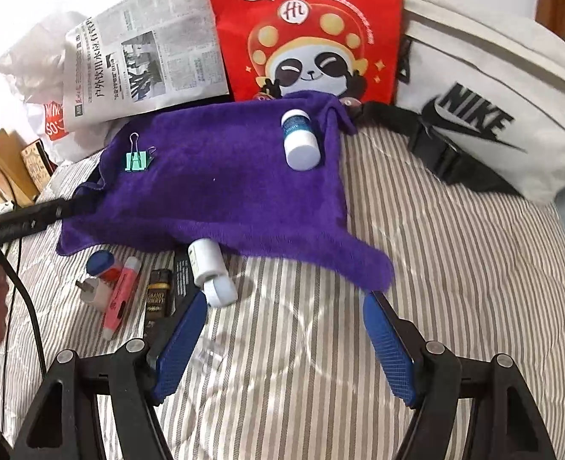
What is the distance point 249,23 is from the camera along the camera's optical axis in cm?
24.6

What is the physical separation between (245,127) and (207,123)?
2.29 inches

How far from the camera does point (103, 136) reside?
37.8 centimetres

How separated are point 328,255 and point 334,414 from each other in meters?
0.121

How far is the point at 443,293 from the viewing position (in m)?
0.186

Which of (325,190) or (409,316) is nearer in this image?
(409,316)

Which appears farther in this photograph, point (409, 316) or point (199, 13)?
point (199, 13)

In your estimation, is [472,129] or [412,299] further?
[472,129]

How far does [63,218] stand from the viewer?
16.6 cm

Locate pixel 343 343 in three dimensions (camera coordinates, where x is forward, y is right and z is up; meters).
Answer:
(0.179, 0.045, -0.085)

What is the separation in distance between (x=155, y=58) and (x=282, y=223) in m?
0.300

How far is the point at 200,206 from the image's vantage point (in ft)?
0.879

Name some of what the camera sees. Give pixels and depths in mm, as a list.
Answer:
- red panda bag (310, 21): 235 mm
- blue cap (100, 263): 210 mm
- pink highlighter (123, 294): 213 mm
- blue label (297, 125): 272 mm
- newspaper (144, 64): 287 mm
- dark lighter (159, 294): 210 mm

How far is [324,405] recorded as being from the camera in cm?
15.4

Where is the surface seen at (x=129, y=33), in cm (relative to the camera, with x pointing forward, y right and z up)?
(24.7, -21.9, 27.9)

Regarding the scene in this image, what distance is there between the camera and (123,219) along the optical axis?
229 millimetres

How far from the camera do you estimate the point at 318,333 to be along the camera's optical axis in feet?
0.610

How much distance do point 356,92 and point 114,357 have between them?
363 millimetres
